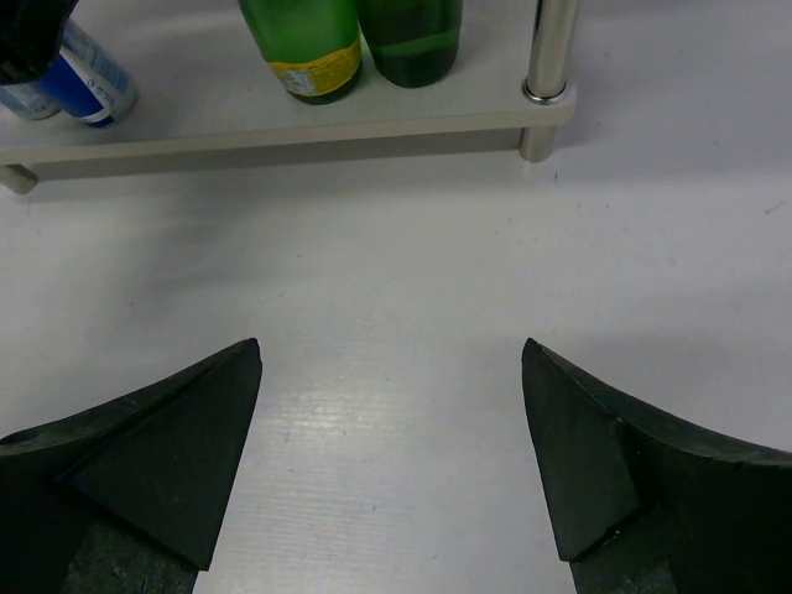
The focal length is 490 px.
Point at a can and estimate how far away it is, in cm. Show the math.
Location: (87, 81)
Endpoints: (60, 107), (108, 56)
Apparent size = sqrt((108 - 60)^2 + (107 - 56)^2) = 70 px
Physical size: about 4.8 cm
Depth = focal length * physical size / apparent size = 490 * 4.8 / 70 = 33.6 cm
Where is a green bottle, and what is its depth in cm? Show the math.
Location: (306, 37)
Endpoints: (261, 51), (360, 51)
Apparent size = 360 - 261 = 99 px
Physical size: about 6.3 cm
Depth = focal length * physical size / apparent size = 490 * 6.3 / 99 = 31.2 cm
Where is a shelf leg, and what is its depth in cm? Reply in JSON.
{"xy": [17, 178], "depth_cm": 42.2}
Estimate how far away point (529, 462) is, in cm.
29.6
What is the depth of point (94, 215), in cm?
41.6
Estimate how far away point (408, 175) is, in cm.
38.7
